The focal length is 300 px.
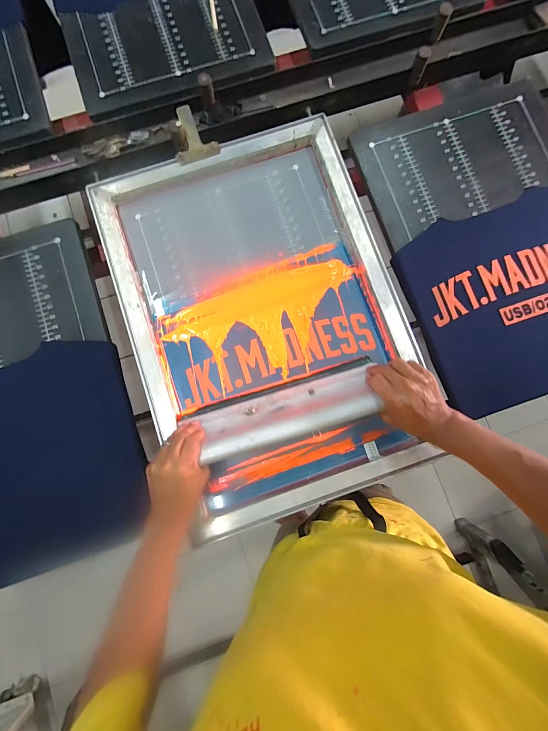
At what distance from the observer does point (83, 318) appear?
54.5cm

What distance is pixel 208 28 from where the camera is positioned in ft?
2.012

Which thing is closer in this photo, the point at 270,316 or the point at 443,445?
the point at 443,445

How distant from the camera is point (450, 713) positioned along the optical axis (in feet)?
0.561

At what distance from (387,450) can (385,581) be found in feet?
0.847

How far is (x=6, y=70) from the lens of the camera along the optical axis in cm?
59.5

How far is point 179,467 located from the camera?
39.2 centimetres

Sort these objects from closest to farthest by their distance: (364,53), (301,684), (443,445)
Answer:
(301,684), (443,445), (364,53)

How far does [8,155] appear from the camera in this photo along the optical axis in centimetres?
57.1

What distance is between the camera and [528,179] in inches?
22.53

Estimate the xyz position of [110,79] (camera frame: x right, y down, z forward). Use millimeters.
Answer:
(-328, -572, 599)

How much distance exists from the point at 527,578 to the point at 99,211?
1.474 m

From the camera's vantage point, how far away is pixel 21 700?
103.9 cm

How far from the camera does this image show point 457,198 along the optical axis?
58.0 centimetres

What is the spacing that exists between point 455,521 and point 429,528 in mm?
947

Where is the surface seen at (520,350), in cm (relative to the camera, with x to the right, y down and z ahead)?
(47.1, -2.9, 57.1)

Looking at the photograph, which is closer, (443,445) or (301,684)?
(301,684)

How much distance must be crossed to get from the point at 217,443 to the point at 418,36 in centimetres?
85.5

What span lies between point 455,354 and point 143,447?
0.588 metres

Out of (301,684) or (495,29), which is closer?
(301,684)

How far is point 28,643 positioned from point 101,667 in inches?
56.06

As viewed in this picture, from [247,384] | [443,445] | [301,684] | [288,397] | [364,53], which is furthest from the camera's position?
[364,53]

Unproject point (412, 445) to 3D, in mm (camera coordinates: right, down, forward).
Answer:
(227, 132, 492)
